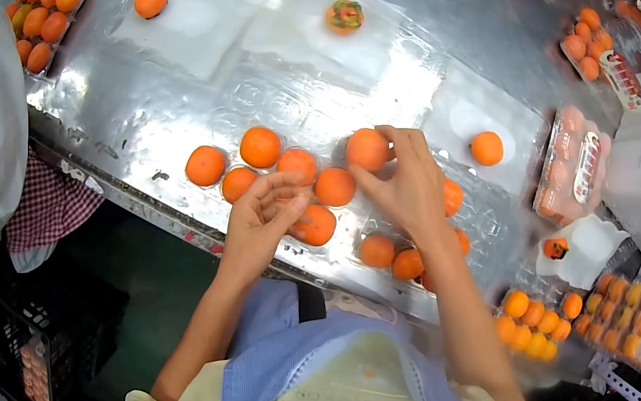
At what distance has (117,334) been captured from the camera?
4.045 feet

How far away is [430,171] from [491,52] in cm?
29.1

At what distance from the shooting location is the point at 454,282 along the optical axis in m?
0.32

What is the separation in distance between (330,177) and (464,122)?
221 mm

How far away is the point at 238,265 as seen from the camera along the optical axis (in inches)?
11.77

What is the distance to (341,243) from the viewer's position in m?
0.46

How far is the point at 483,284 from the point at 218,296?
0.42 meters

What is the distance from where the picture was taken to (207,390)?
9.41 inches

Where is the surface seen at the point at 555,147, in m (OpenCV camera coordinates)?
(0.395, -0.102, 0.455)

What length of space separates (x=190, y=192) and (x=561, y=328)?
69.0 centimetres

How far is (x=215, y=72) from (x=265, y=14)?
0.10 m

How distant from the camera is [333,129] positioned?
1.447 ft

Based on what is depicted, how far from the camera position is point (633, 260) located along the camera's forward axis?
0.55m

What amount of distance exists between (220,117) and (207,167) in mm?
79

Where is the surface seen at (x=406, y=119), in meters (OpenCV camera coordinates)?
(0.120, -0.116, 0.451)

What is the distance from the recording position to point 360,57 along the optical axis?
42.4cm

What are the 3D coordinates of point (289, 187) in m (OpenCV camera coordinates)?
(-0.033, -0.014, 0.352)

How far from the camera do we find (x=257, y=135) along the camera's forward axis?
0.40m
